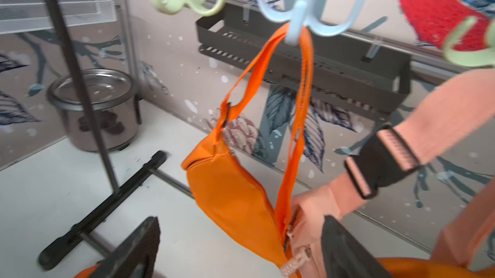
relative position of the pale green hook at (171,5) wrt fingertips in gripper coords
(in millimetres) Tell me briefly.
That's 61 millimetres to the left, 88 millimetres up and 130 millimetres forward.

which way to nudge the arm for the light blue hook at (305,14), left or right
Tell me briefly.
Easy: right.

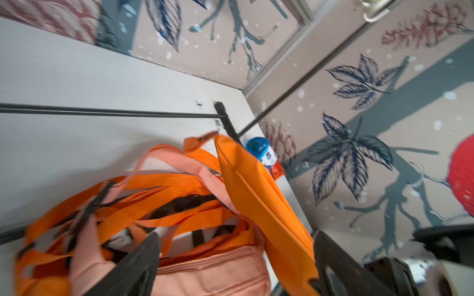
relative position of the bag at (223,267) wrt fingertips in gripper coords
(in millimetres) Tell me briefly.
That's 22 millimetres to the left, 223 millimetres down and 106 millimetres forward.

